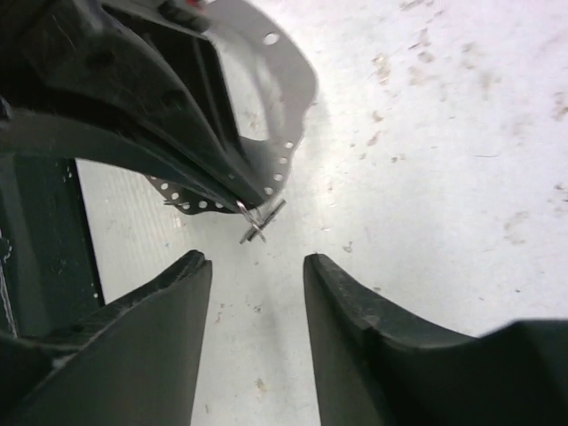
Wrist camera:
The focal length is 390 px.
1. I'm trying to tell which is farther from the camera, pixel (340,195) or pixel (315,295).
pixel (340,195)
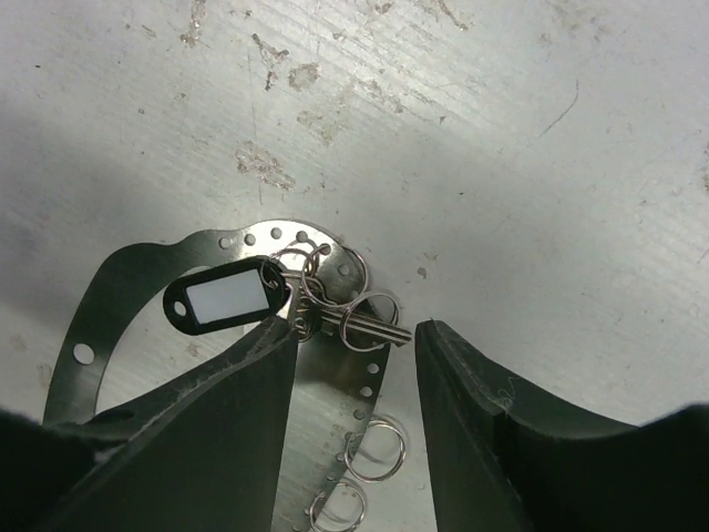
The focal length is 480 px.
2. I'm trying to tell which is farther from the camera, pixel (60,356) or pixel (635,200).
pixel (60,356)
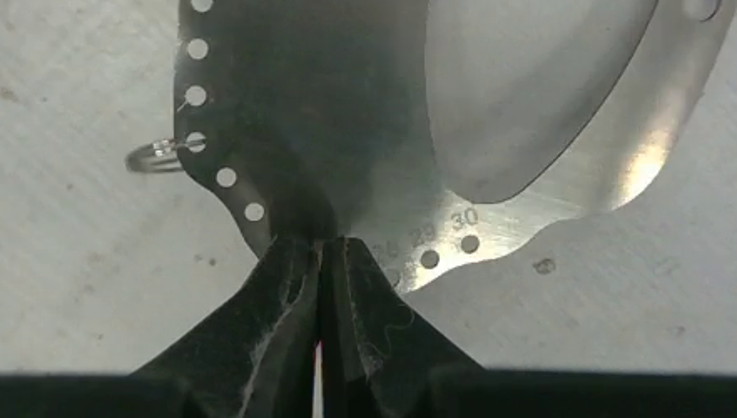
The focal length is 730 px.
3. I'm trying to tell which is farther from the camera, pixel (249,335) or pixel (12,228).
pixel (12,228)
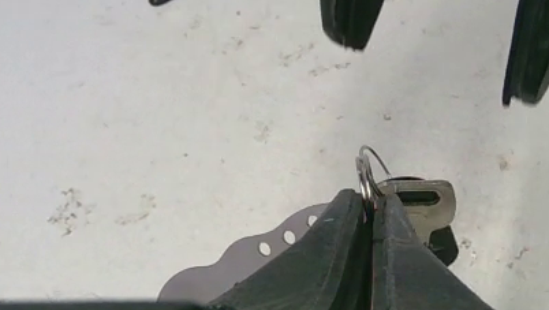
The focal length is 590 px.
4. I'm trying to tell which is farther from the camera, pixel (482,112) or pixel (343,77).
pixel (343,77)
